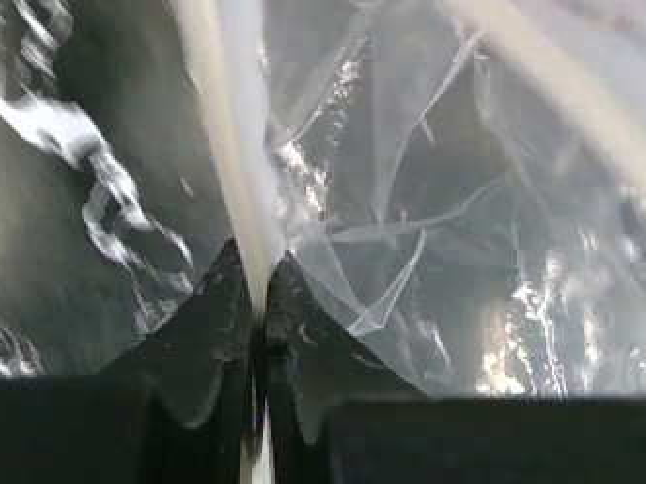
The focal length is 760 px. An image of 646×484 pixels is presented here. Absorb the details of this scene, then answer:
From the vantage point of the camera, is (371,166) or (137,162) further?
(371,166)

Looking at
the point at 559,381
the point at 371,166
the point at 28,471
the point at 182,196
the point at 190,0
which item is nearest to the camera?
the point at 28,471

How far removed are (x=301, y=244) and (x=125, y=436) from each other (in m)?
0.224

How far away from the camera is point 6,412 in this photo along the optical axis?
0.113ft

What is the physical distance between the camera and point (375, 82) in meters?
0.242

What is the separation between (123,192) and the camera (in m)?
0.225

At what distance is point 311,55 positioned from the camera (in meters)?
0.233

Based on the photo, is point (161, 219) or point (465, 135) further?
point (465, 135)

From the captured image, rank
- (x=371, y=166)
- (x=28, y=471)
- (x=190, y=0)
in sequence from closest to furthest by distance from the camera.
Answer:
1. (x=28, y=471)
2. (x=190, y=0)
3. (x=371, y=166)

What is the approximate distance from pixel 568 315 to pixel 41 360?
194 mm

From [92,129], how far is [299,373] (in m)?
0.148

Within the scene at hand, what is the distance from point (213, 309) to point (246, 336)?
1.0 centimetres

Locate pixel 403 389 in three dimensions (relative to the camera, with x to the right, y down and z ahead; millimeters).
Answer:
(9, 16, 86)

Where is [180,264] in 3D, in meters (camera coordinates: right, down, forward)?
(-0.046, 0.007, 0.243)

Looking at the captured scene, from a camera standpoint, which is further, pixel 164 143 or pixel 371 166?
pixel 371 166

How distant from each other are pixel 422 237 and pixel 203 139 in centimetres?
8.8

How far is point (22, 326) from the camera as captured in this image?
23.4cm

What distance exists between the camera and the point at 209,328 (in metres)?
0.101

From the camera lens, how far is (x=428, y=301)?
0.283m

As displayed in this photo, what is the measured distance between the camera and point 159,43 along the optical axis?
0.687ft

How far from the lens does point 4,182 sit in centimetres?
21.2

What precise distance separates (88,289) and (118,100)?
2.43 inches

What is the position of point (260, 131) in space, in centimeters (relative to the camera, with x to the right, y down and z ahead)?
(-2.0, -3.5, 23.9)
